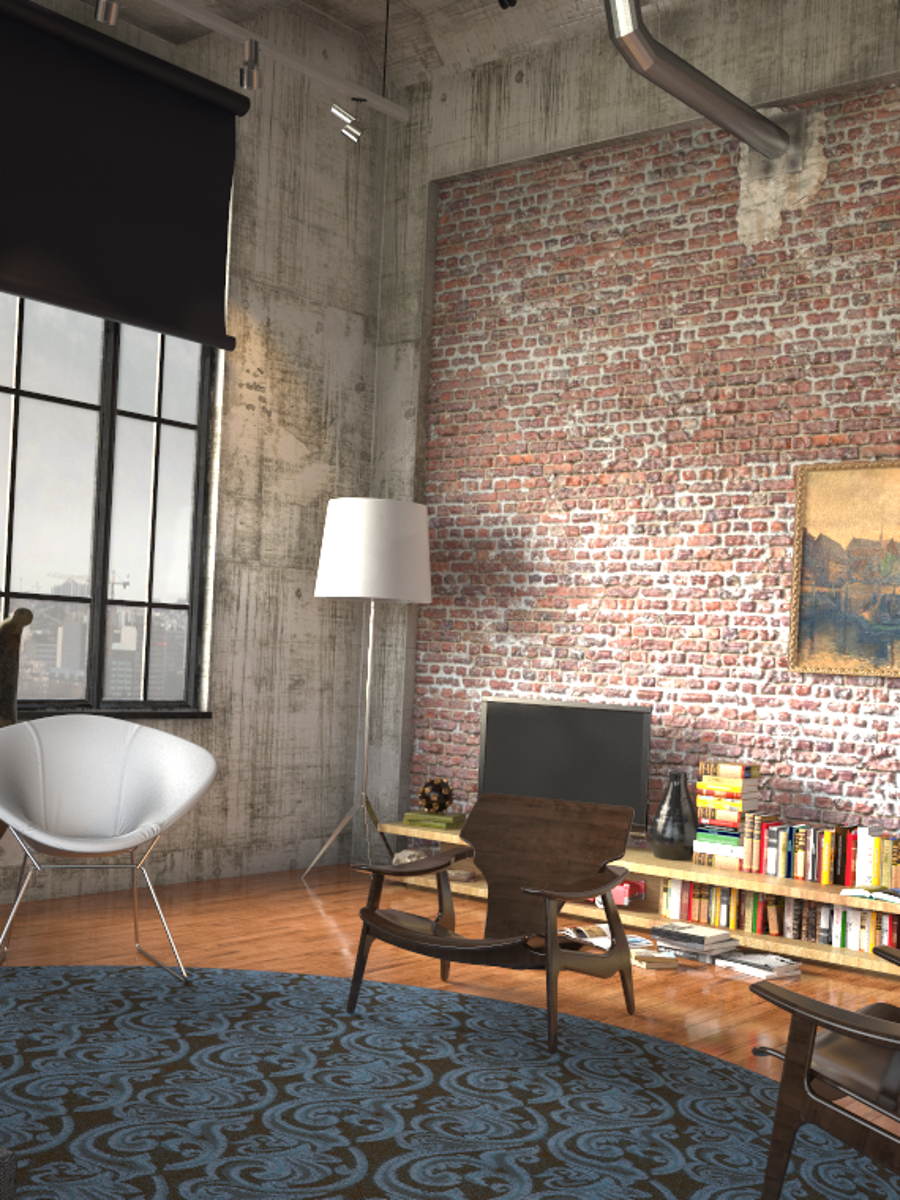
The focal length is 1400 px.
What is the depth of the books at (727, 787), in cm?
719.8
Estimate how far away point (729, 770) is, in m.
7.18
